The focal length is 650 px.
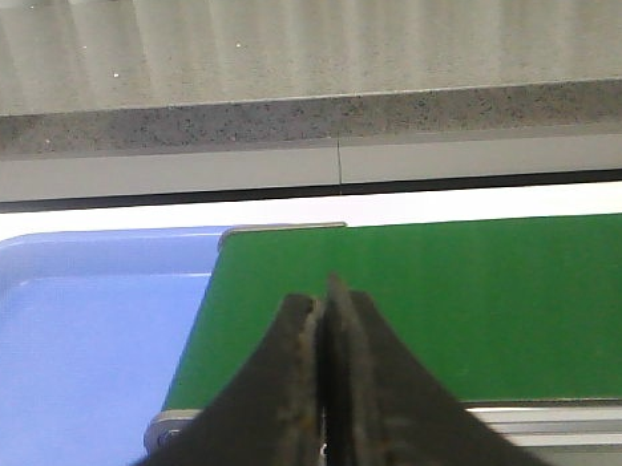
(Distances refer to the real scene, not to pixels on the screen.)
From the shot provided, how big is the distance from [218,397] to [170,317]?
0.380 metres

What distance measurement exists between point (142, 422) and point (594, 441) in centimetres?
22.9

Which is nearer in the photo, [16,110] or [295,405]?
[295,405]

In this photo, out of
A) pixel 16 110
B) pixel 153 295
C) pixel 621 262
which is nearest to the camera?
pixel 621 262

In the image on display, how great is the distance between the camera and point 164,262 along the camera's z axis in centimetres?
49.4

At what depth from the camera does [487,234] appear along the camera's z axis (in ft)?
1.239

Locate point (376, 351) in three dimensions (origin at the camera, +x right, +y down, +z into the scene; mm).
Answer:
(9, 16, 90)

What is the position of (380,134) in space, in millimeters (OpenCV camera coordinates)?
(62, -87, 569)

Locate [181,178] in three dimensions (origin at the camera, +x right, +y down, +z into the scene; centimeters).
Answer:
(-12.1, -5.1, 61.0)

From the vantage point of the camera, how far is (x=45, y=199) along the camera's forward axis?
0.628 meters

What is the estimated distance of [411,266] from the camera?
14.13 inches

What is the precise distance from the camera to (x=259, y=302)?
0.345 m

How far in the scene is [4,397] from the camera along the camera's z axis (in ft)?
1.301

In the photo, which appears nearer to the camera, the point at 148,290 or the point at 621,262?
the point at 621,262

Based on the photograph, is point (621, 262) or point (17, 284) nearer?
point (621, 262)

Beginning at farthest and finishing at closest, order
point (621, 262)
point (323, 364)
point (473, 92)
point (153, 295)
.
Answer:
point (473, 92), point (153, 295), point (621, 262), point (323, 364)

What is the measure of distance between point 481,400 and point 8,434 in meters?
0.259

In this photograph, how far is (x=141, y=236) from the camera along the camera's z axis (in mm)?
492

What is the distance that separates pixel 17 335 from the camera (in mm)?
448

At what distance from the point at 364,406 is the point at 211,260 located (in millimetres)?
420

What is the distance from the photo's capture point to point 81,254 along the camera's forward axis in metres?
0.500

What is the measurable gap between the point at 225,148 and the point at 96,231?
0.143m

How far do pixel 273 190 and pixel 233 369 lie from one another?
1.078 ft
